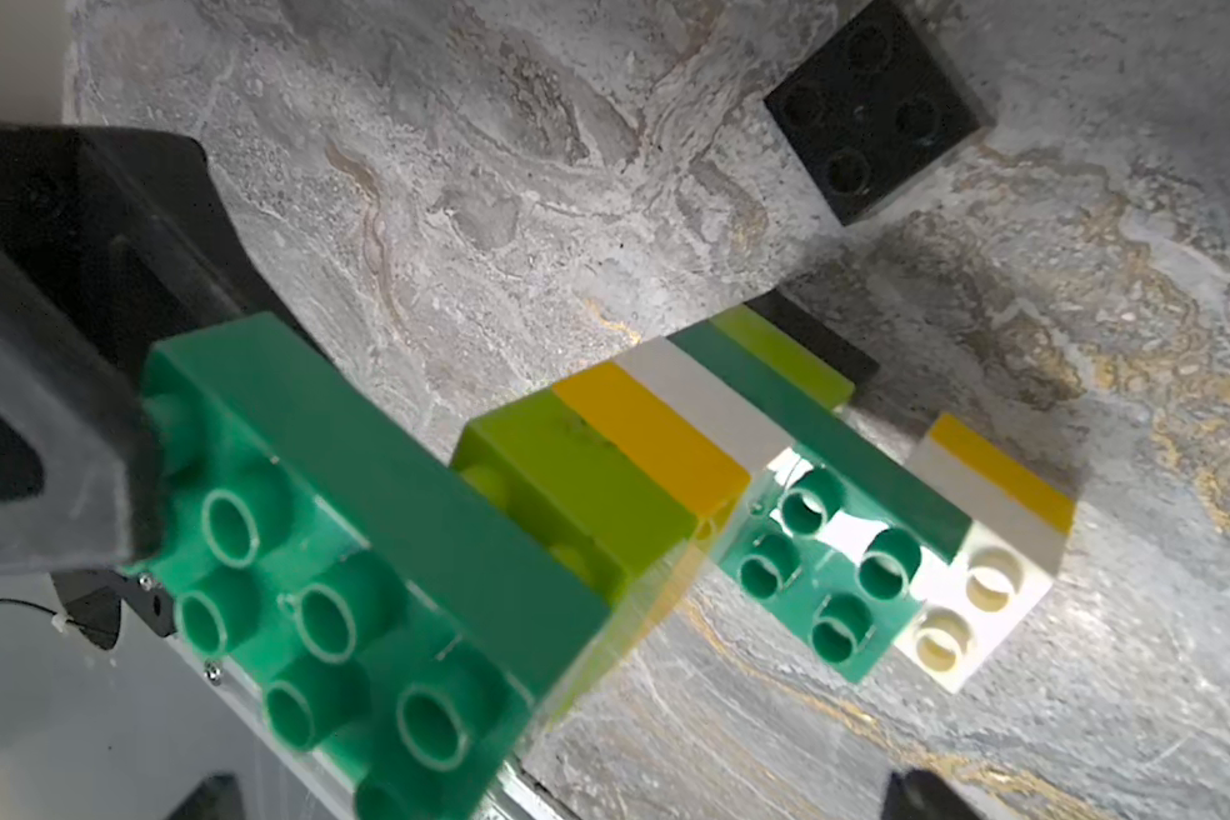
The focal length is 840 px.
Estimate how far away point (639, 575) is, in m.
0.107
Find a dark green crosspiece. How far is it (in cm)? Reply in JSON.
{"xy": [408, 630], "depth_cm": 9.5}
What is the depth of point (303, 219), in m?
0.304
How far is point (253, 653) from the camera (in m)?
0.103
